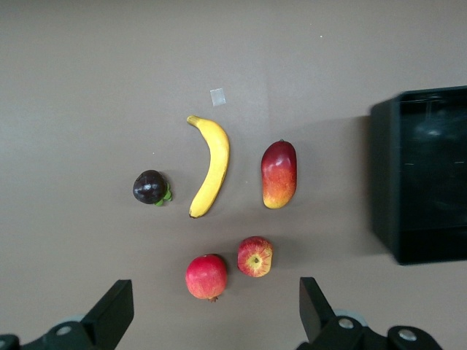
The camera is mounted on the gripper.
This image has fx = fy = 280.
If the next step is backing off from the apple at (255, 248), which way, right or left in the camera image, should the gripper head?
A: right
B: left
B

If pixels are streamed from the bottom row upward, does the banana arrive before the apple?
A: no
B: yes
A

